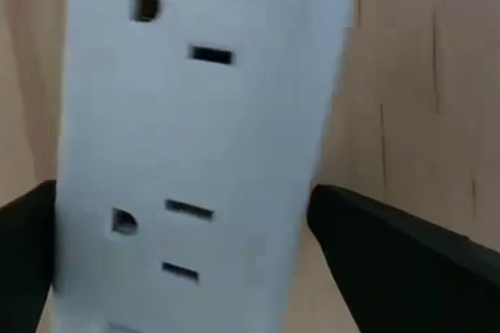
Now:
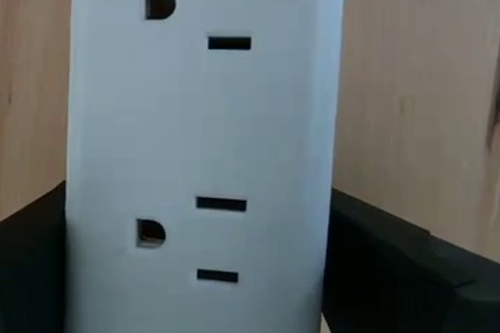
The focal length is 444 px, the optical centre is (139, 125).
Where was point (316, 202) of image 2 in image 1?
moved
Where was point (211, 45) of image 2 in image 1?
moved
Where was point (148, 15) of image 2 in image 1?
moved
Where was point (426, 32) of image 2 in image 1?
out of view
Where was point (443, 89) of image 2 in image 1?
out of view
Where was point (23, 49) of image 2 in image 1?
out of view
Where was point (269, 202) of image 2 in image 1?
moved
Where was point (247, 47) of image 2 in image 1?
moved
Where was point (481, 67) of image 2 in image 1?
out of view
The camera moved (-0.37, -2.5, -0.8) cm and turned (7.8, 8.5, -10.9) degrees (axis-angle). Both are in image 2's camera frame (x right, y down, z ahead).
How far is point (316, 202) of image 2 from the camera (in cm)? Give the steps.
In image 1: it moved, so can't triangulate
Depth ≈ 7.1 cm
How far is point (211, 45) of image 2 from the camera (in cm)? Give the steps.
In image 1: it moved, so can't triangulate
Depth ≈ 7.4 cm
